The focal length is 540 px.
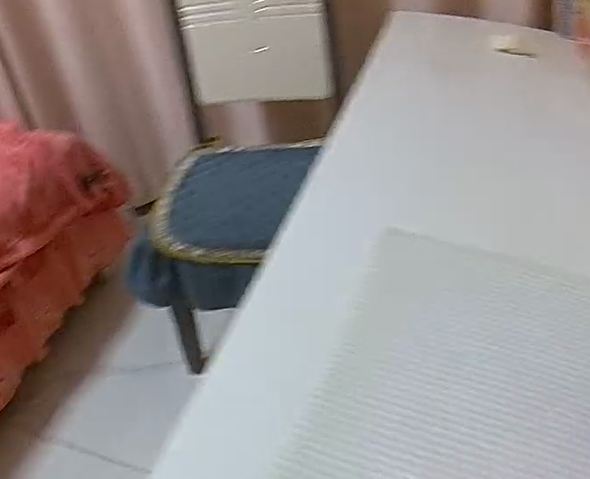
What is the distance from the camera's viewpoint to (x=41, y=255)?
122.0cm

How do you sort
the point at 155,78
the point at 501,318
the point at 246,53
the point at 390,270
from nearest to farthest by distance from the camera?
the point at 501,318, the point at 390,270, the point at 246,53, the point at 155,78

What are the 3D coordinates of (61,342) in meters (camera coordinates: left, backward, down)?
(0.638, -1.372, 0.270)

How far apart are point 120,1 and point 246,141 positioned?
55.2cm

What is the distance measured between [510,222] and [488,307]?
0.12 m

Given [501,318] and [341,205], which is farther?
[341,205]

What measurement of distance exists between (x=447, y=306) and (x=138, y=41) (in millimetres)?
1377

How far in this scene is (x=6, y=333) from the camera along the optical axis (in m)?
1.12

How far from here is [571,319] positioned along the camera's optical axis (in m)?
0.39

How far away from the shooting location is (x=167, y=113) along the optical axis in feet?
5.39

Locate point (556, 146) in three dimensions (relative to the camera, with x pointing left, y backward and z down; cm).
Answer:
(-32.5, -61.6, -13.1)

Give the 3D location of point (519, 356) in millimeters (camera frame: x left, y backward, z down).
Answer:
(-163, -360, 72)

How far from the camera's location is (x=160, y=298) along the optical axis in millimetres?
1068

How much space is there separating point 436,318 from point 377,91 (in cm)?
44.5

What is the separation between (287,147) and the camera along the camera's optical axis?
4.176ft

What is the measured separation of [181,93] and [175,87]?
0.086 feet

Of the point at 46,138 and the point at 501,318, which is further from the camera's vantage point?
the point at 46,138

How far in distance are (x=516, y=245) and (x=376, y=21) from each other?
0.99 meters

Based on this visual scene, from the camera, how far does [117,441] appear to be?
1.11m

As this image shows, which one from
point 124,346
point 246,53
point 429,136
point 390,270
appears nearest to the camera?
point 390,270

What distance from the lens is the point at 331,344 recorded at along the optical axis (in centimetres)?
38.0

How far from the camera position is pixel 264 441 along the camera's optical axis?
1.041 ft

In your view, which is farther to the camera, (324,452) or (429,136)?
(429,136)
